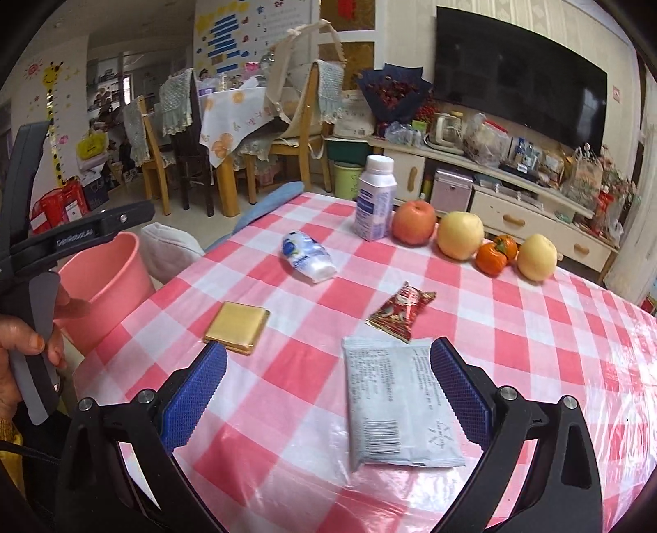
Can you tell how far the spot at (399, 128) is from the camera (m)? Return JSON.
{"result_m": 1.199}
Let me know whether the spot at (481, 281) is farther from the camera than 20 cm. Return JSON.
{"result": true}
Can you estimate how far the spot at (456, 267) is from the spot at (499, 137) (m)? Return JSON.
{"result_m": 1.142}
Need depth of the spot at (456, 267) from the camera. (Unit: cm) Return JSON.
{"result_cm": 36.4}
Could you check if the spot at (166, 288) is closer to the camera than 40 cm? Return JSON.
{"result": true}
